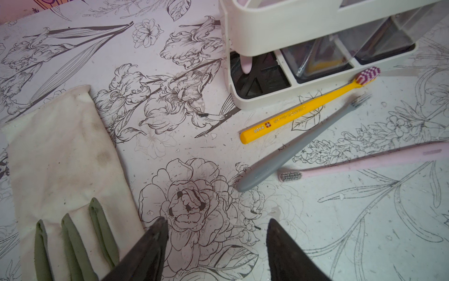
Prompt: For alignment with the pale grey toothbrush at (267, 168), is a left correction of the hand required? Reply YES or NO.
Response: NO

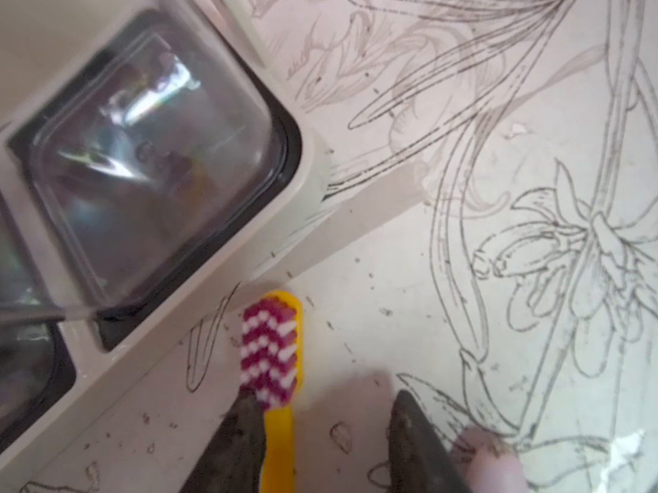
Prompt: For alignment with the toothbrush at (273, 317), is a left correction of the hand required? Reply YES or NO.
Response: YES

